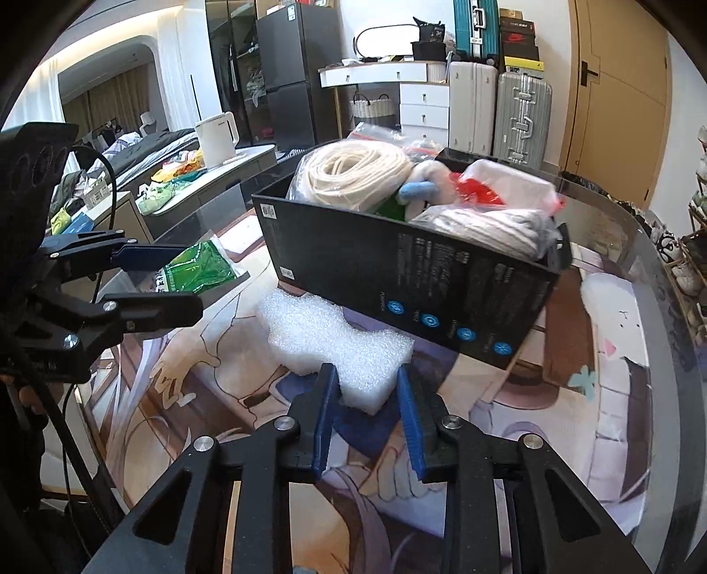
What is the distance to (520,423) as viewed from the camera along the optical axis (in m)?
0.119

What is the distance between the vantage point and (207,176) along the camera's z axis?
0.809 m

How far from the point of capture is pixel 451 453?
69 millimetres

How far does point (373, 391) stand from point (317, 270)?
0.092 m

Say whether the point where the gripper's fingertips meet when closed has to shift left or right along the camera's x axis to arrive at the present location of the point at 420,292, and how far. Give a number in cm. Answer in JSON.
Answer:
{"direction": "right", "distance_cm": 2.6}

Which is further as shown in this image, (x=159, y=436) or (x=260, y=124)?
(x=260, y=124)

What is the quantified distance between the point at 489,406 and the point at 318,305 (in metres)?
0.109

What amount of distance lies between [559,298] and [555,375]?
0.242ft

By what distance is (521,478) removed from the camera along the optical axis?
2.21 inches

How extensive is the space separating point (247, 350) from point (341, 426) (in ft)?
0.265

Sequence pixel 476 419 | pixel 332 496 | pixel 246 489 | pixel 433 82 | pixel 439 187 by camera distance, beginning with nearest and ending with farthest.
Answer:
pixel 246 489 < pixel 332 496 < pixel 476 419 < pixel 439 187 < pixel 433 82

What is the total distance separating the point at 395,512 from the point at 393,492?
0.010m

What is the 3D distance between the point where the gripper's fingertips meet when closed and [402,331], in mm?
49

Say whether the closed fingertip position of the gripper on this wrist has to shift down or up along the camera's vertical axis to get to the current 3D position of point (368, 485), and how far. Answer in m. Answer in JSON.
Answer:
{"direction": "down", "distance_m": 0.047}

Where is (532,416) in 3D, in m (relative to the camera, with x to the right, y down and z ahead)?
(0.091, 0.060, 0.120)

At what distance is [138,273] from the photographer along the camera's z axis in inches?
5.35

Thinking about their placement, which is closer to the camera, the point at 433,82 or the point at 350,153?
the point at 350,153

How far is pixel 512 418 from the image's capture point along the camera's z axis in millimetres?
122

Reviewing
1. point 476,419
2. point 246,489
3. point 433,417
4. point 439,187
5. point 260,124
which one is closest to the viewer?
point 246,489

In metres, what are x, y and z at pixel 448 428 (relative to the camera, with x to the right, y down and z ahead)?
(0.025, 0.038, 0.075)

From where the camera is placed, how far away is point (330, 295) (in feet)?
0.604

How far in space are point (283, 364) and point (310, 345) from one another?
0.077ft

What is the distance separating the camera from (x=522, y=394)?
0.130m

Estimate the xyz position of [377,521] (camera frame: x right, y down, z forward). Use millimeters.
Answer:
(5, 97, 94)

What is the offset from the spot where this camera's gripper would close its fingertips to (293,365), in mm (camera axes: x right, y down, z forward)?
(-40, -5, 8)

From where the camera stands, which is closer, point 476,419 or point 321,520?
point 321,520

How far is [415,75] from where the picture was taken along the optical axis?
1.270 m
